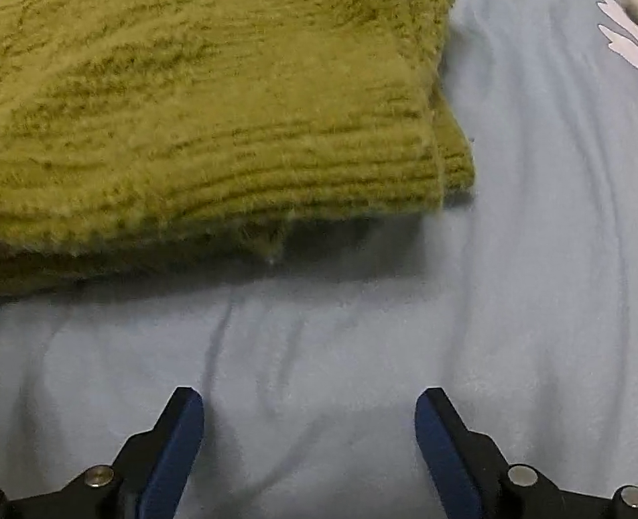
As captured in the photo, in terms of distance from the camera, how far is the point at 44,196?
13.5 cm

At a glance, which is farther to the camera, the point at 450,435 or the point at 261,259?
the point at 261,259

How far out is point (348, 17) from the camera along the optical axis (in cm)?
16.3

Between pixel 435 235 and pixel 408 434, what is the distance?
0.086m

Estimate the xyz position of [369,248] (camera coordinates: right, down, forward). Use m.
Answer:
(0.022, -0.005, 0.182)

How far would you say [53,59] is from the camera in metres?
0.181

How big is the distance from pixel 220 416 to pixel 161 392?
30 mm

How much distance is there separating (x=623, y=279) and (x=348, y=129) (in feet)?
0.490

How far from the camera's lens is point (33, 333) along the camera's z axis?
0.608 feet

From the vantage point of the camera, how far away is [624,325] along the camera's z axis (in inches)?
6.06

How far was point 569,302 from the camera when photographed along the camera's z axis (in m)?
0.162

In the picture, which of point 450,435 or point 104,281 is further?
point 104,281

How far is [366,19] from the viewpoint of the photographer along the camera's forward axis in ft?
0.518

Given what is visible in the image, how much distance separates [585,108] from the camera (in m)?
0.196

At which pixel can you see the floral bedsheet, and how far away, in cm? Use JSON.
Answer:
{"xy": [543, 299], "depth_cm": 16.4}

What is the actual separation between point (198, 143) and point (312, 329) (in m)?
0.088

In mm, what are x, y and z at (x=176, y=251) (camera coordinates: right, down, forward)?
(-61, -4, 172)
